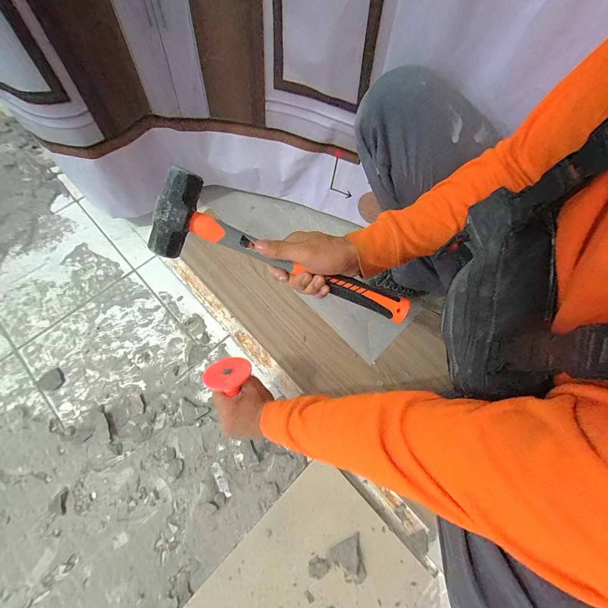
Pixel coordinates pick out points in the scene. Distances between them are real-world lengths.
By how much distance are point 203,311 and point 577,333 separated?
2.141 feet

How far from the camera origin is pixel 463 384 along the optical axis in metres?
0.29

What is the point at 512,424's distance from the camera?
0.611ft

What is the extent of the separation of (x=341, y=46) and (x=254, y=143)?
272 mm

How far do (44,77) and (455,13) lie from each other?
1.949ft

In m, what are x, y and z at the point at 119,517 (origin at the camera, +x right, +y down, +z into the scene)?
(-0.348, 0.403, 0.511)

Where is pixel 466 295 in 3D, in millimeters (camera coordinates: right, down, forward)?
(186, -10, 309)

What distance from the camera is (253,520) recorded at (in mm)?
510

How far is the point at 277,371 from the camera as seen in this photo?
61.9 centimetres

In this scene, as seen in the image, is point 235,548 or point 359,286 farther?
point 235,548

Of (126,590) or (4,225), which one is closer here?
(126,590)

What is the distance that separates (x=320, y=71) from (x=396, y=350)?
0.58 m

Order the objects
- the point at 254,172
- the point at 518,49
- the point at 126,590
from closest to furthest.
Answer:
the point at 518,49, the point at 126,590, the point at 254,172

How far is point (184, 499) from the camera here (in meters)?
0.53

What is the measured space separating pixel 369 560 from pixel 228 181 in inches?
34.98

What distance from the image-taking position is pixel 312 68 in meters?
0.46

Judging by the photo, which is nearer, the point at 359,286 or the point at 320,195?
the point at 359,286

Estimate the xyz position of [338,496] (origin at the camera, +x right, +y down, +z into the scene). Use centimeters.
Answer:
(6.8, 37.4, 52.7)

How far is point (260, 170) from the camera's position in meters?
0.68

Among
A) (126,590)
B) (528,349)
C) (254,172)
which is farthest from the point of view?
(254,172)

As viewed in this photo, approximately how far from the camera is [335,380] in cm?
61.7

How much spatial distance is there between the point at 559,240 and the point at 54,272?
3.253 feet

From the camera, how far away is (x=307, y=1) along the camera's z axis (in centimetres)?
37.1
